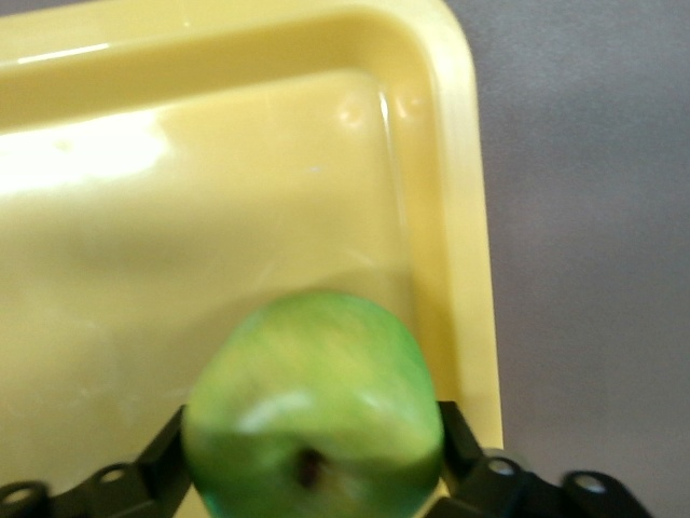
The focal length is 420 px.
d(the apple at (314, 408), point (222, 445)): 2.6 cm
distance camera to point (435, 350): 16.0 cm
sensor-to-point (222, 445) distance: 10.8 cm
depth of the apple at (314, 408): 10.5 cm
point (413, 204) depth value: 15.1 cm
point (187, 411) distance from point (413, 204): 9.9 cm
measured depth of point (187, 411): 11.8 cm
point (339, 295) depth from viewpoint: 13.6 cm
